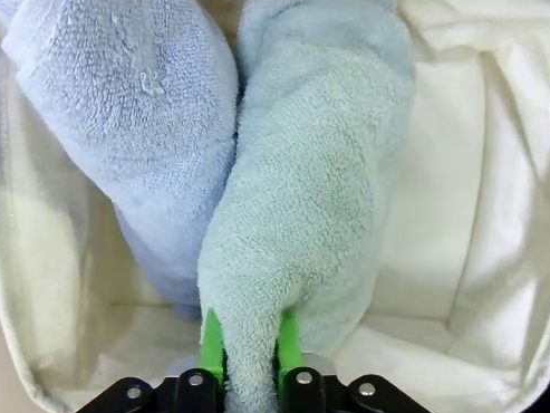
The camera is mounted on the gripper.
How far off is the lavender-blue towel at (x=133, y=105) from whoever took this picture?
13.3 cm
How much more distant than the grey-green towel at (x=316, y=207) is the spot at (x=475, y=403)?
4.6 cm
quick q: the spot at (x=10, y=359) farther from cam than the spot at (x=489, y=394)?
yes
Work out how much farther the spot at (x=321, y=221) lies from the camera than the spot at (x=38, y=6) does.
4.8 cm
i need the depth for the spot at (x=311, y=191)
13.7 cm
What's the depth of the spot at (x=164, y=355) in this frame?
21.8 cm
